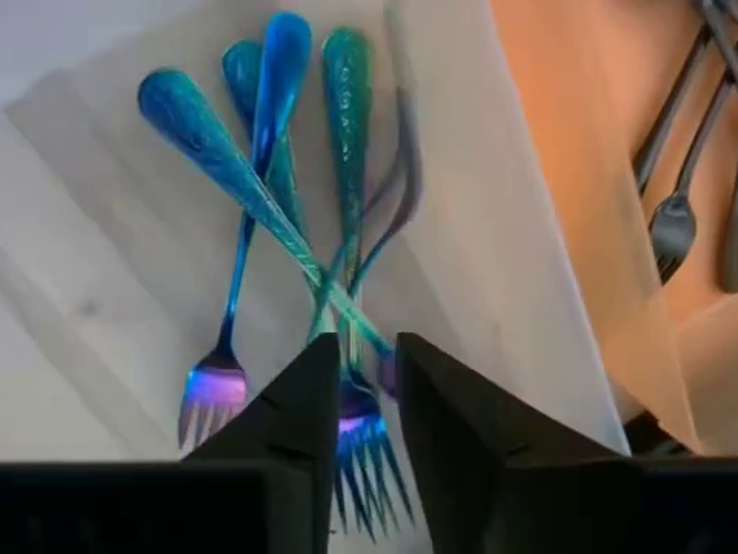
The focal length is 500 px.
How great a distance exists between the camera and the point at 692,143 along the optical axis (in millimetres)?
232

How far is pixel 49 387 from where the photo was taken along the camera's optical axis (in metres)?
0.189

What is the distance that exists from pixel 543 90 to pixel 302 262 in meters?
0.121

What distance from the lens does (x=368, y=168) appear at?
19.6cm

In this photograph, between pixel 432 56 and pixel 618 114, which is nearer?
pixel 432 56

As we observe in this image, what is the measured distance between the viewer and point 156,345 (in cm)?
19.5

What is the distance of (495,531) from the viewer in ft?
0.209

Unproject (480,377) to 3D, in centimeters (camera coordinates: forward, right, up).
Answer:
(8.6, 1.8, -1.7)

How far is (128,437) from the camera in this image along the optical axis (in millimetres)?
202

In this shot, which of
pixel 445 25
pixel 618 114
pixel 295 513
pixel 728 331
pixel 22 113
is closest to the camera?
pixel 295 513

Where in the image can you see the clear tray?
(28, 170)

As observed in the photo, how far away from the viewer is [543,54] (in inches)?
8.10

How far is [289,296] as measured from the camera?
201 millimetres

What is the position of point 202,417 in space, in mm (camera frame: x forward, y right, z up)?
(190, -65, -54)

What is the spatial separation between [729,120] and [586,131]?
7.0cm

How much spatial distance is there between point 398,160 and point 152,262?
0.103 m

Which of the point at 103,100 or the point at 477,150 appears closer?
the point at 103,100

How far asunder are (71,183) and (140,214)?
2.6cm
